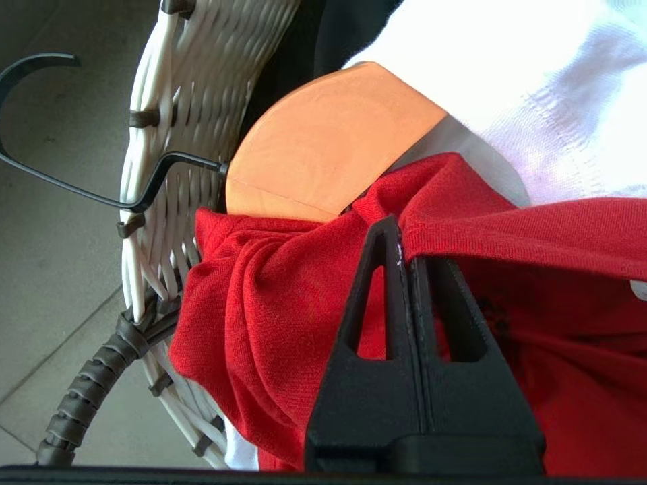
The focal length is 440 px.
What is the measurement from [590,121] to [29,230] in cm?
61.3

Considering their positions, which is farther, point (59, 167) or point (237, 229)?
point (59, 167)

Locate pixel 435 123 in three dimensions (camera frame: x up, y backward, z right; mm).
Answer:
(40, -146, 38)

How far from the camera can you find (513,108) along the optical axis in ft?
0.449

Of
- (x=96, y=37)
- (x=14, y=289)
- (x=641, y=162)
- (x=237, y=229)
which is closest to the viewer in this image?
(x=641, y=162)

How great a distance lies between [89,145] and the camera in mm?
522

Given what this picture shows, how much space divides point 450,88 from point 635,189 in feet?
0.232

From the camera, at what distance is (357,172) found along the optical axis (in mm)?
157

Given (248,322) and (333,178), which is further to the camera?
(333,178)

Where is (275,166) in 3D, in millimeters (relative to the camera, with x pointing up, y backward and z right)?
(29, -166, -18)

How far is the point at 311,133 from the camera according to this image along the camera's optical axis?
15.8cm

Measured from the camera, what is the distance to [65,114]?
0.513 m

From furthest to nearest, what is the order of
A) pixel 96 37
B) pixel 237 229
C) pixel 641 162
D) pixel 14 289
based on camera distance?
pixel 14 289 > pixel 96 37 > pixel 237 229 > pixel 641 162

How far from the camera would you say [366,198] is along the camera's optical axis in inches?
5.91

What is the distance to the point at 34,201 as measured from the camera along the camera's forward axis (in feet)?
1.796

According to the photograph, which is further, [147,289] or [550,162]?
[147,289]

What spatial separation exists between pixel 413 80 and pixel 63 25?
48.8 centimetres

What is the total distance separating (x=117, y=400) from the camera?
2.065ft

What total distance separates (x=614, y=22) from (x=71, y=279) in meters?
0.617

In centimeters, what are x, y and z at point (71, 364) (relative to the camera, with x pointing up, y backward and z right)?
(-16.5, -61.7, -34.0)

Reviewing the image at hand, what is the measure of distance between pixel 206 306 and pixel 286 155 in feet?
0.200

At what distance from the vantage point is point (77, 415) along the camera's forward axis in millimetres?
173

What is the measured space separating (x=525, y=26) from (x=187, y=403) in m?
0.206
